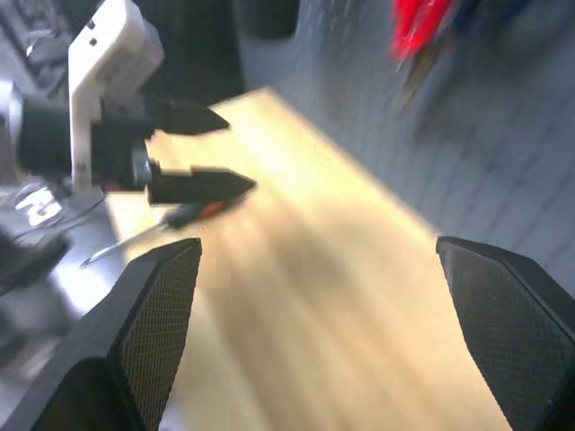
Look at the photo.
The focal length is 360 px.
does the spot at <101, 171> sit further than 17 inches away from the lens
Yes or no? no
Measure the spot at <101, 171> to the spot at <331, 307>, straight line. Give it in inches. Approximately 8.7 inches.
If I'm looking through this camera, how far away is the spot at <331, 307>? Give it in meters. 0.326 meters.
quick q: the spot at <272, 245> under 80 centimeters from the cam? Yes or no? yes
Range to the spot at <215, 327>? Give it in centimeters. The depth is 32.1 centimeters.
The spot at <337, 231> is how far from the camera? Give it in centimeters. 38.6 centimeters.
